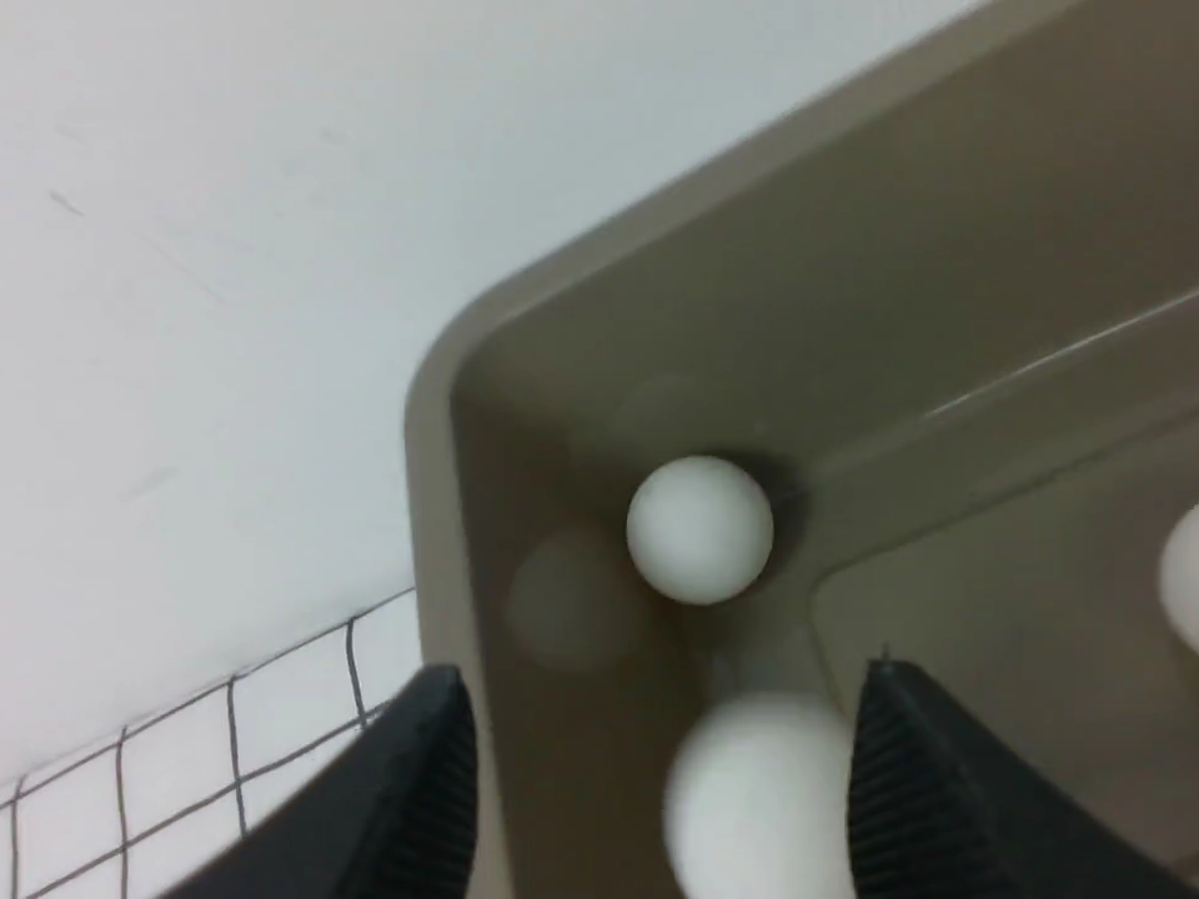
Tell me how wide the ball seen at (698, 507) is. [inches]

1.4 inches

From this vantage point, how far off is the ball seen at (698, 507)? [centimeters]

27.3 centimeters

